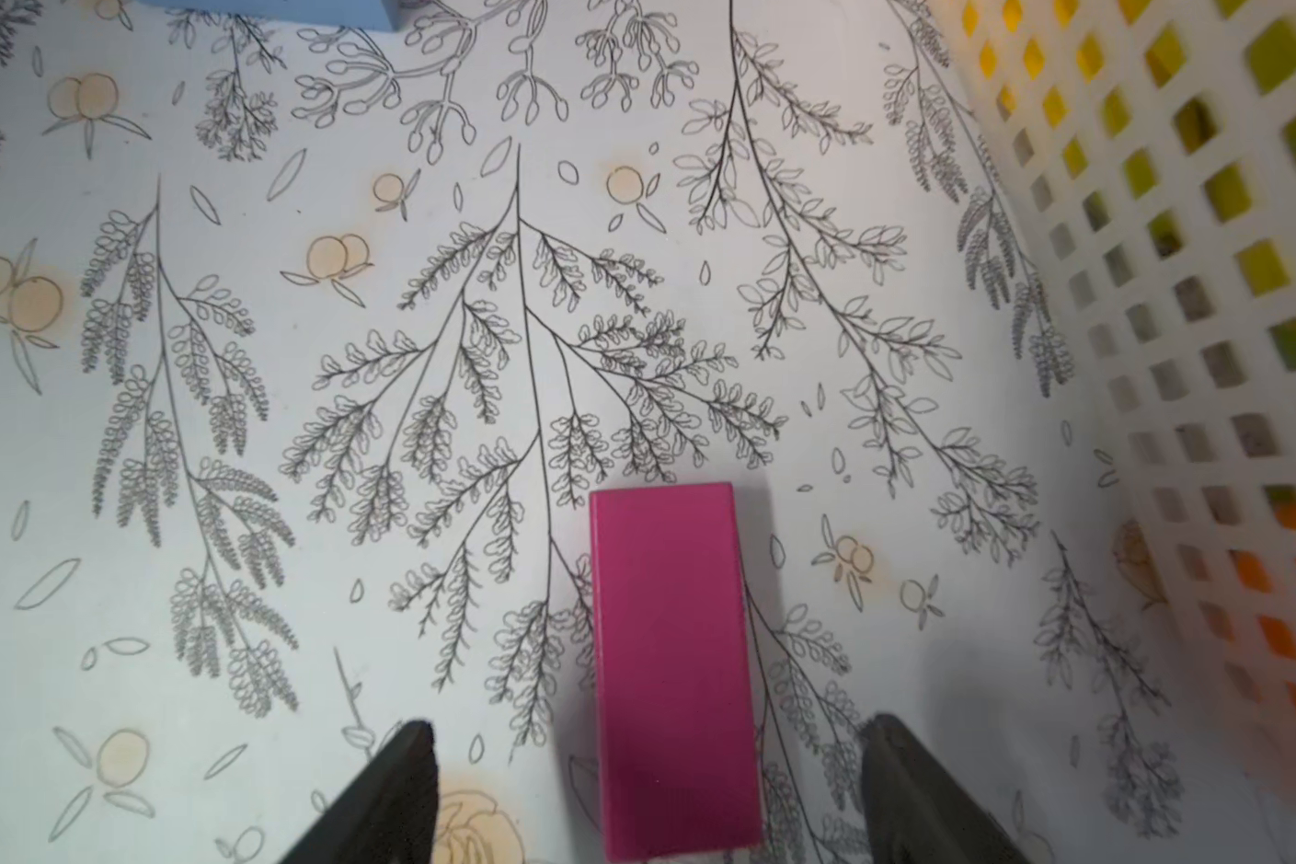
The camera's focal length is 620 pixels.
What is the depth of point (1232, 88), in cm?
9.5
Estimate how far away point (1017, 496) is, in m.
0.146
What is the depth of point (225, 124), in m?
0.150
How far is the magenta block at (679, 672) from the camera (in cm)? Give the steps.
Real size ≈ 3.0 cm
Opposite edges: (595, 678), (752, 668)
Apparent size = √((752 - 595)² + (678 - 668)²) = 157 px
Depth = focal length · real size / apparent size = 620 · 3.0 / 157 = 11.8 cm
